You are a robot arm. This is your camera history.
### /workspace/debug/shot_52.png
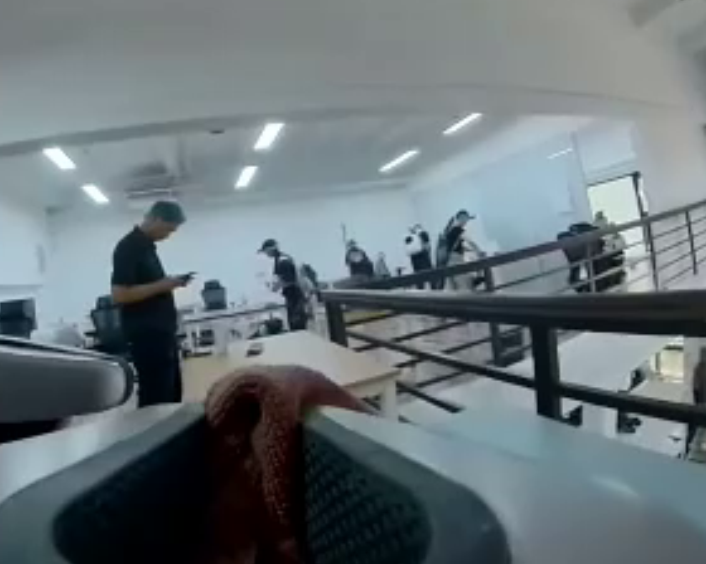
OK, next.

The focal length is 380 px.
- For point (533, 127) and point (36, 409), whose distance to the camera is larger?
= point (533, 127)
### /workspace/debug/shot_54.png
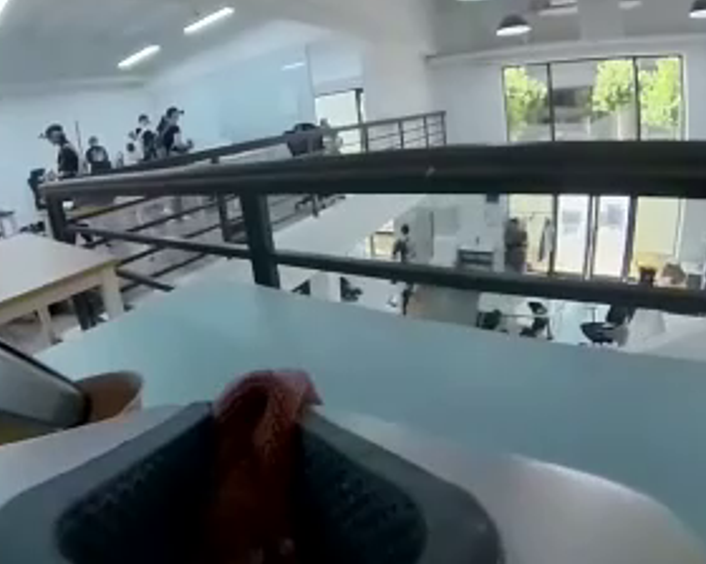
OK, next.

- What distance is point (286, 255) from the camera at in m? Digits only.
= 0.90
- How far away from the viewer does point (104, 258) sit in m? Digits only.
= 1.10
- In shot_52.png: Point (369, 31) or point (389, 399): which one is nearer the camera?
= point (389, 399)
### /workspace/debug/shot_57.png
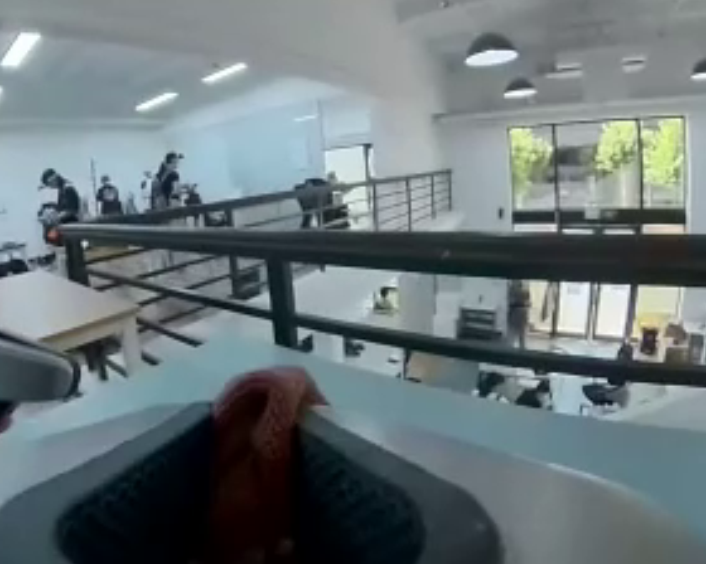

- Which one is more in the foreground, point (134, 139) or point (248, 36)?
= point (248, 36)
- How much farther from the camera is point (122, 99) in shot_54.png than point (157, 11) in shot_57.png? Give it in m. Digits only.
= 2.97
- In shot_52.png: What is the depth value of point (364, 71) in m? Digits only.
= 2.50
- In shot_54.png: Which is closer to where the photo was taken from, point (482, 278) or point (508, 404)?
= point (508, 404)
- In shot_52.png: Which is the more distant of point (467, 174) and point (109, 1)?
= point (467, 174)
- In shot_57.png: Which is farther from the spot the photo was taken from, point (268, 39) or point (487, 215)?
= point (487, 215)
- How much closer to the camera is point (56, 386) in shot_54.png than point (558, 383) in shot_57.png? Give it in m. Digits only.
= 5.30
